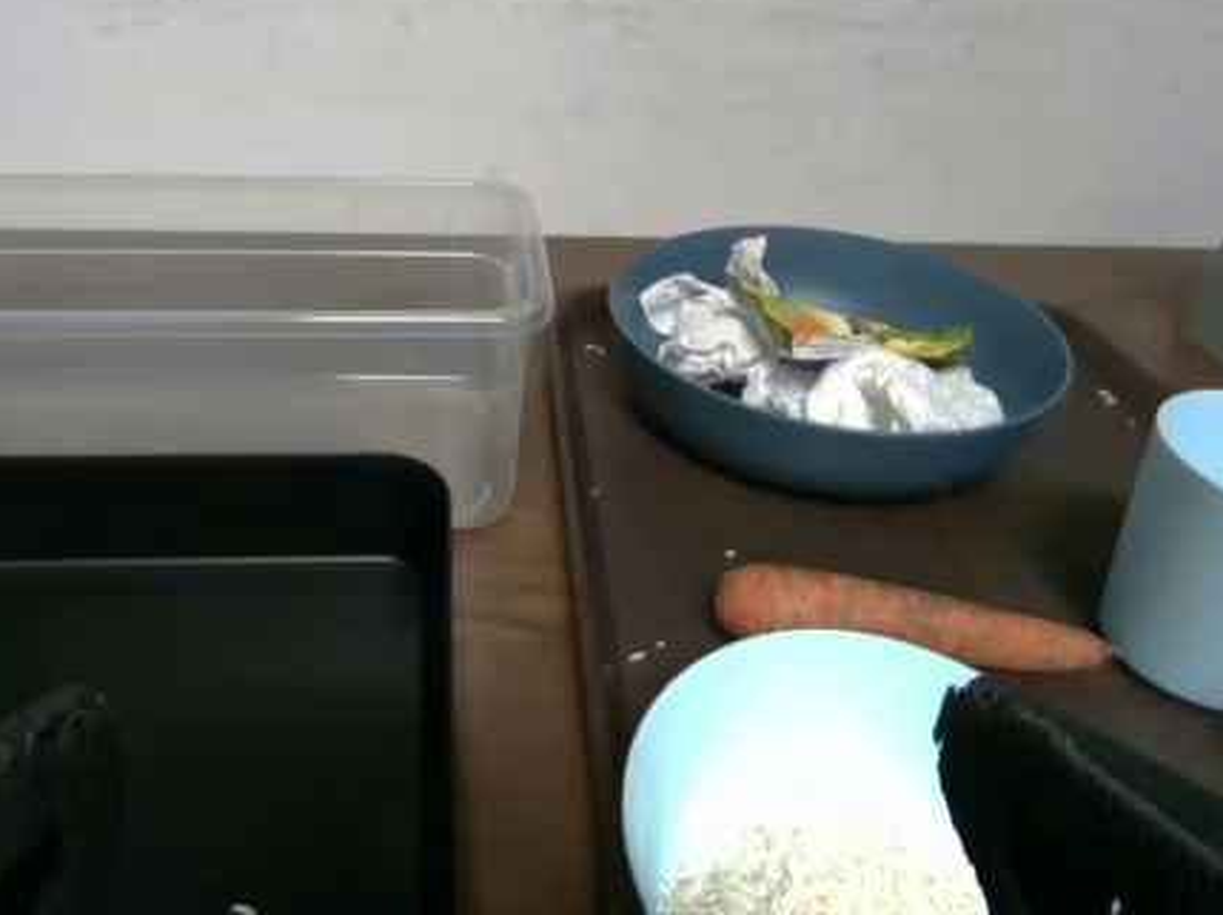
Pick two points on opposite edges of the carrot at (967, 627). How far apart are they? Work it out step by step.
Physical span ≈ 13.1 cm
Edge pixels: (716, 594), (1106, 646)
Apparent span = sqrt((1106 - 716)^2 + (646 - 594)^2) = 393 px
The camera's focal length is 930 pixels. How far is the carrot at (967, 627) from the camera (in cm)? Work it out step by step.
Depth = focal length * physical span / apparent span = 930 * 13.1 / 393 = 31.0 cm
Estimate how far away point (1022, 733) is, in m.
0.08
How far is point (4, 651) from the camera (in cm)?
29.8
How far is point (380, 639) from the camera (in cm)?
30.9
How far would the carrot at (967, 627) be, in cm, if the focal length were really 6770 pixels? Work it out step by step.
Depth = focal length * physical span / apparent span = 6770 * 13.1 / 393 = 225.7 cm
